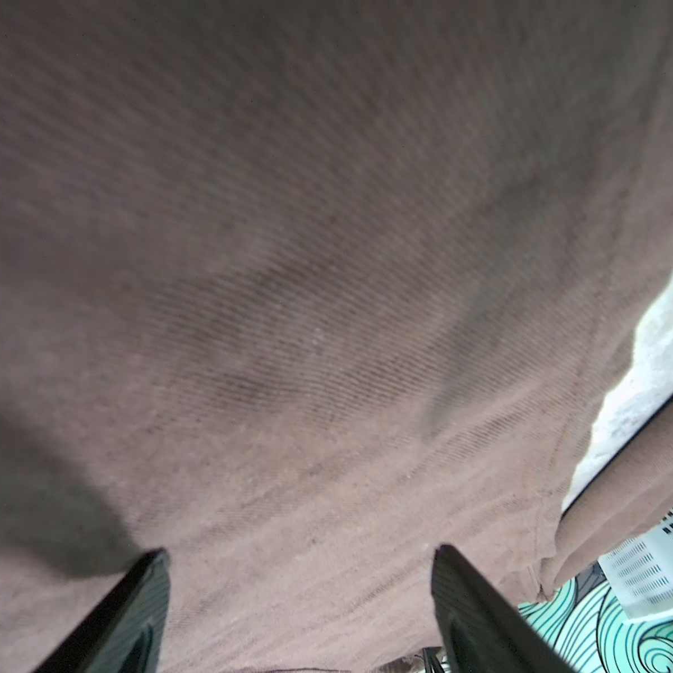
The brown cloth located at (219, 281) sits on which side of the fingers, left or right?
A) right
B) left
B) left

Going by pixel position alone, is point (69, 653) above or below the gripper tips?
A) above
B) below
B) below

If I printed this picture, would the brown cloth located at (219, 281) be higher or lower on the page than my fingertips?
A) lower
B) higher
B) higher

